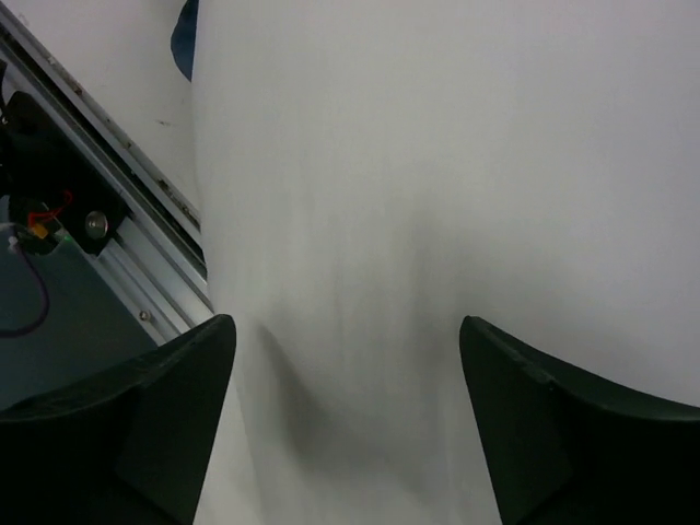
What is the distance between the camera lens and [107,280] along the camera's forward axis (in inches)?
17.47

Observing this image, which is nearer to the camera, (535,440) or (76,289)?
(535,440)

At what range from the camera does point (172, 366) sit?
0.095 m

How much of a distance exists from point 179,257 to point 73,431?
0.374m

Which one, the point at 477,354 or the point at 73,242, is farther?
the point at 73,242

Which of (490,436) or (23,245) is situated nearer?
(490,436)

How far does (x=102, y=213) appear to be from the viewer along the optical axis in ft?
1.412

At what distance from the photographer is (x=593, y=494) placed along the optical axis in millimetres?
65

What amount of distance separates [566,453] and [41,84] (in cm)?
57.9

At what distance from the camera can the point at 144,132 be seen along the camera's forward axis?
419 mm

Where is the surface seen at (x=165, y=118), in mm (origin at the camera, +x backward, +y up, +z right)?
(-409, 145, -174)

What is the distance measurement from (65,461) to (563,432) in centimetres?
7.8

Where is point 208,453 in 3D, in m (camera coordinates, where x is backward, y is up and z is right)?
(-0.119, -0.051, -0.038)

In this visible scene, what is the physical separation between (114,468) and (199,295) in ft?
1.147

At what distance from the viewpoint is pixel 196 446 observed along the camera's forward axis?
0.110m

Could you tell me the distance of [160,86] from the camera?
1.336 feet

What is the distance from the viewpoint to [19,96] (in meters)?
0.455

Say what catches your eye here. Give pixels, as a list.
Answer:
- bare white pillow (438, 164)
